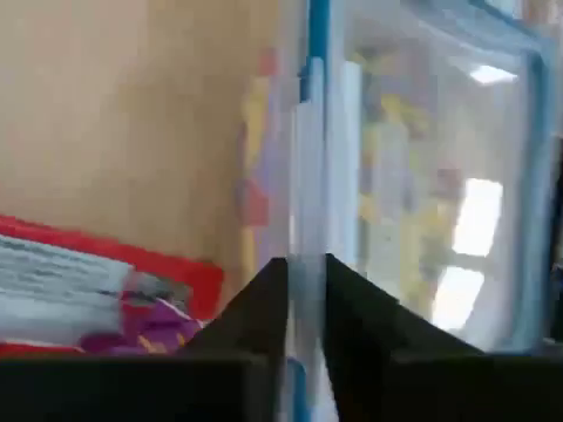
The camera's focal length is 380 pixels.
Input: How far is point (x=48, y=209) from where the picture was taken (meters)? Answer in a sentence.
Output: From where the picture was taken, point (x=48, y=209) is about 0.124 m away.
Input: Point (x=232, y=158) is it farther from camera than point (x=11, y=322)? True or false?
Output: true
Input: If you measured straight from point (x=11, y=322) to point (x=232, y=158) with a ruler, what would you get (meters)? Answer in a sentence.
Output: Point (x=11, y=322) and point (x=232, y=158) sit about 0.103 m from each other.
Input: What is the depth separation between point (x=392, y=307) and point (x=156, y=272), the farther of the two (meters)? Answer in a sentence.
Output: Compared with point (x=392, y=307), point (x=156, y=272) is farther from the lens by 0.075 m.
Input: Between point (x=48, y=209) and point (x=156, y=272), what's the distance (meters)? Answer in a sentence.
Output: The distance of point (x=48, y=209) from point (x=156, y=272) is about 0.046 m.
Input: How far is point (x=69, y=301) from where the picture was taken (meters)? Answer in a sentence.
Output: The distance between the camera and point (x=69, y=301) comes out to 0.138 m.
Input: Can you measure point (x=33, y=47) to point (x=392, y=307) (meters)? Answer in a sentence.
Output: Taking depth into account, point (x=33, y=47) and point (x=392, y=307) are 0.131 m apart.
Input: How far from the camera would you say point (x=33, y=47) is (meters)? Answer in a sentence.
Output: The distance between the camera and point (x=33, y=47) comes out to 0.118 m.
